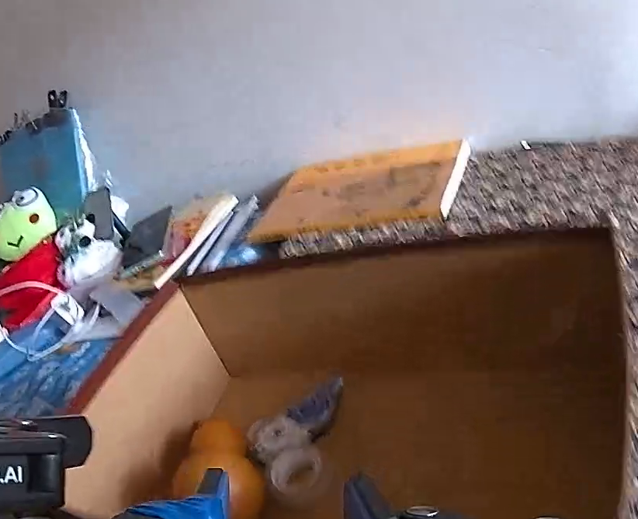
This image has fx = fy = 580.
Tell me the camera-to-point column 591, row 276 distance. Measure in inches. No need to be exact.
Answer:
12
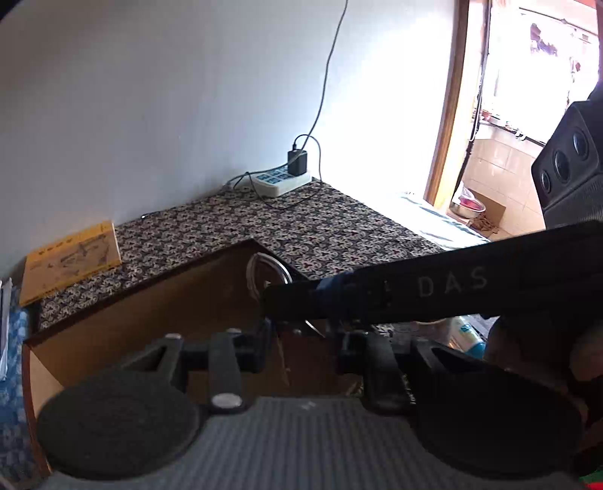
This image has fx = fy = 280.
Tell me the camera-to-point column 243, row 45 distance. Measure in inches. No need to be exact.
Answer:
21
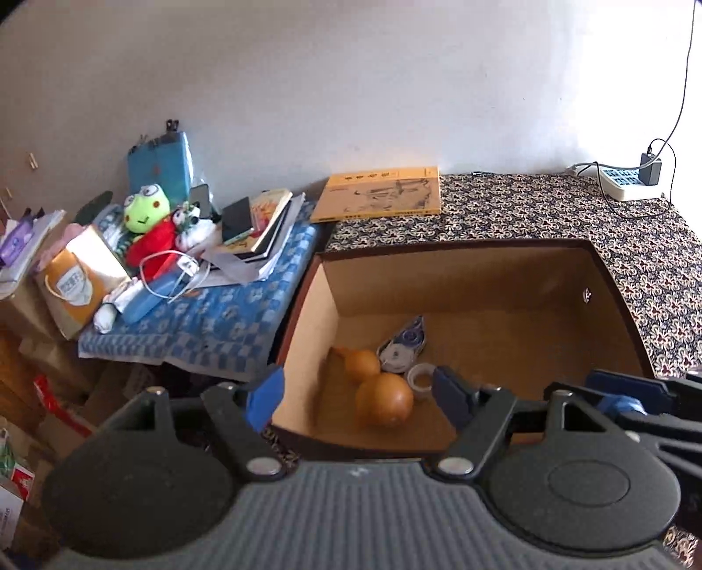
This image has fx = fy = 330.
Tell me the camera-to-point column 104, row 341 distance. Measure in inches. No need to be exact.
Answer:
21
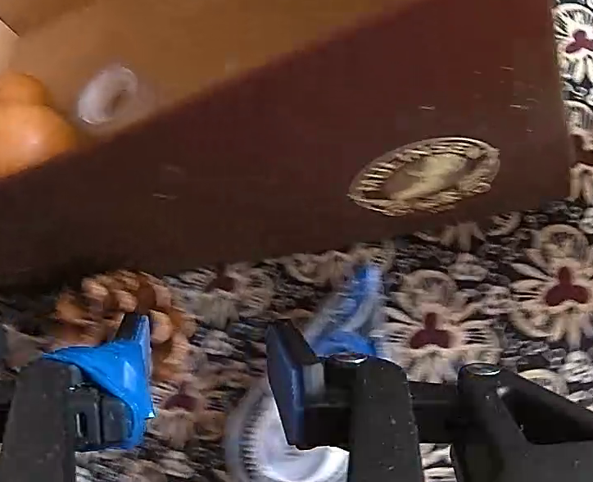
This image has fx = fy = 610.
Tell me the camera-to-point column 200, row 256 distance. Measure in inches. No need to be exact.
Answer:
9
